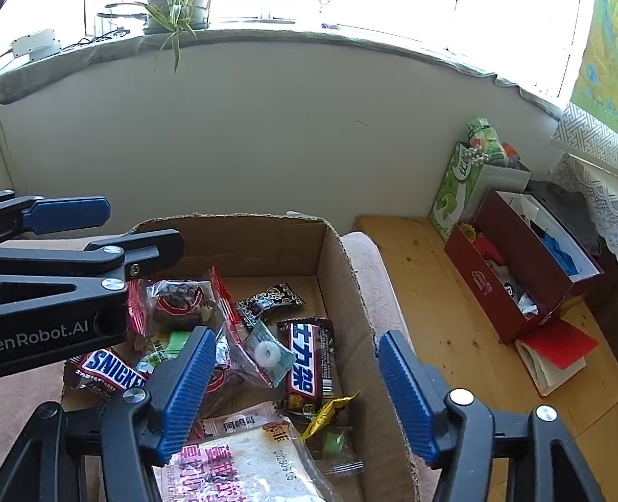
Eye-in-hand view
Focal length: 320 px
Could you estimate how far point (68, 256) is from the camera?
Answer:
Close to 0.081 m.
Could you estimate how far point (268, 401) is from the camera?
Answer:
Close to 0.193 m.
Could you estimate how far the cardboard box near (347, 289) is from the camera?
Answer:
Close to 0.215 m.
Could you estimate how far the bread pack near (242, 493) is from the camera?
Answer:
Close to 0.104 m.
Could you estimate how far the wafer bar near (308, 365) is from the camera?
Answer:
Close to 0.196 m.
